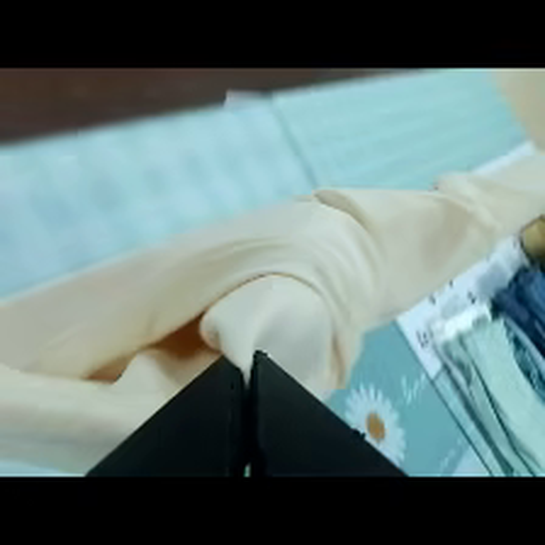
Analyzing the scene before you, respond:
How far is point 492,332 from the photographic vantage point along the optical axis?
1090 millimetres

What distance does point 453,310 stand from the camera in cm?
107.9

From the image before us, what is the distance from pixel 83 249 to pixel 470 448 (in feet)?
2.19

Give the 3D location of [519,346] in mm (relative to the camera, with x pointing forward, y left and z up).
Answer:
(1125, -511, -125)

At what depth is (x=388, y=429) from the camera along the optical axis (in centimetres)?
83.1

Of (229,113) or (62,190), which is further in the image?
(229,113)

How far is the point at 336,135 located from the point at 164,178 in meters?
0.46

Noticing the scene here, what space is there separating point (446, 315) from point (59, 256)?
70.5 centimetres

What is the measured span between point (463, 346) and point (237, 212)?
19.18 inches

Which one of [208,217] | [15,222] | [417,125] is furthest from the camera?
[417,125]

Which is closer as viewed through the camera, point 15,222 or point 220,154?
point 15,222

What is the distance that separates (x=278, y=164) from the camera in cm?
96.8

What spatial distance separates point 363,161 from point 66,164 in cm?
62.5

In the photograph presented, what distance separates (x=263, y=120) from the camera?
100.1 cm

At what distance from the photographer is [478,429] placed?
37.68 inches

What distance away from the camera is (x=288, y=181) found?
37.99 inches

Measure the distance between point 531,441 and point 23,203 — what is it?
2.904 ft

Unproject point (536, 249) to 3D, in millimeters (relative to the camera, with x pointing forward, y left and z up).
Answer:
(1377, -666, 77)

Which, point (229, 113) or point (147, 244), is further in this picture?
point (229, 113)

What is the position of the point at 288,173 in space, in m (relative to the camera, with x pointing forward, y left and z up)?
(0.974, -0.057, 0.180)

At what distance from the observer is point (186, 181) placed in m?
0.81

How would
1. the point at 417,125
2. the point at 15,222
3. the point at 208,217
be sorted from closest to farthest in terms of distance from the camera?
the point at 15,222
the point at 208,217
the point at 417,125

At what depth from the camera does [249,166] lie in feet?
3.01
